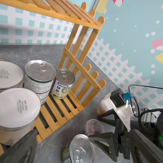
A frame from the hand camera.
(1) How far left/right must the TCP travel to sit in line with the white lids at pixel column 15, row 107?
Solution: 12.7 centimeters to the left
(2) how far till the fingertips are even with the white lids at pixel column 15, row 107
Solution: Around 8.0 centimeters
